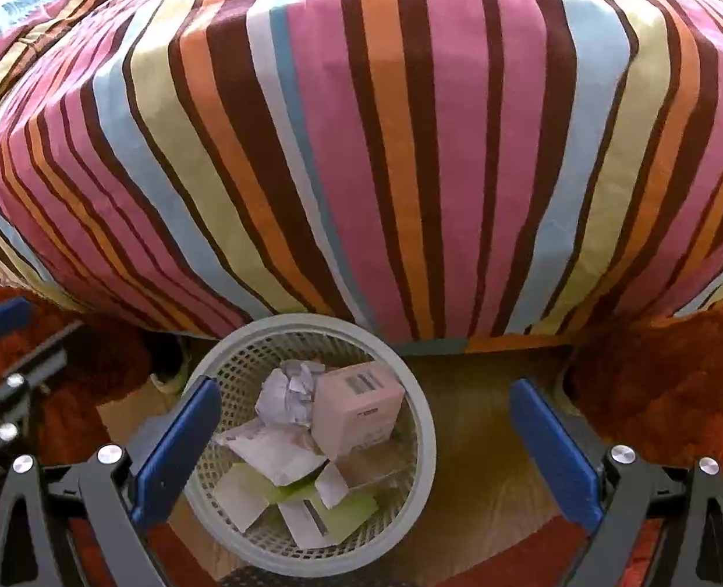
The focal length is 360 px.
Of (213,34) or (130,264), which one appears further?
(130,264)

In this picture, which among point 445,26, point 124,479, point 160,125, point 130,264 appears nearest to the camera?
point 124,479

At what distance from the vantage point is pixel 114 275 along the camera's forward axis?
0.841ft

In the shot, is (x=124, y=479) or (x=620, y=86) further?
(x=620, y=86)

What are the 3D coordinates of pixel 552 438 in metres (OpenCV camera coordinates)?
(0.053, 0.041, 0.084)

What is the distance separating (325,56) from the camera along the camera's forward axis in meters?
0.125

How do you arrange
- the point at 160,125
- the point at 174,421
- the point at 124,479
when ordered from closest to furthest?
the point at 124,479
the point at 174,421
the point at 160,125

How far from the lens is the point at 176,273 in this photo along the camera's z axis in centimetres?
25.6

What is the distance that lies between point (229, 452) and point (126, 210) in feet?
0.808

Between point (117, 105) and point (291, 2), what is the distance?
10.1 cm

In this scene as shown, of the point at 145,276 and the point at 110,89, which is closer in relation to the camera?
the point at 110,89

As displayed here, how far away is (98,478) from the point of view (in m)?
0.056

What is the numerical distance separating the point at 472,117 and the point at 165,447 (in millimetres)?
169

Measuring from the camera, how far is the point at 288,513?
29.2 centimetres

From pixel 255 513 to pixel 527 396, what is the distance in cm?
29.7

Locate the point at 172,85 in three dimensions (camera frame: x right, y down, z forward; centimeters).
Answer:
(-9.0, -9.7, 13.2)

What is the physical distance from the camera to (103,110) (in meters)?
0.134

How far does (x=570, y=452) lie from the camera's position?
7.4cm

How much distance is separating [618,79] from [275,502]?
40.8 cm

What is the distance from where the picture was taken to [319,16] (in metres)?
0.113

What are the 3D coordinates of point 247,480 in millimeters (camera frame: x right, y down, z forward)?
(-113, 185, 308)

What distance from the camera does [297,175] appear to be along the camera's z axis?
0.597 feet

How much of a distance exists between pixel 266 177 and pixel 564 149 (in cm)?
15.6
